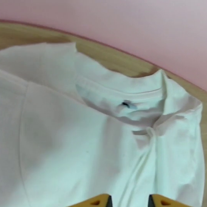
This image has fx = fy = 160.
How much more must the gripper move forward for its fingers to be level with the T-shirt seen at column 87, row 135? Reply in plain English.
Approx. 6.6 centimeters.
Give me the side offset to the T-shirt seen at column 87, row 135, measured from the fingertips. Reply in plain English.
I'd say 3.9 centimeters to the left.
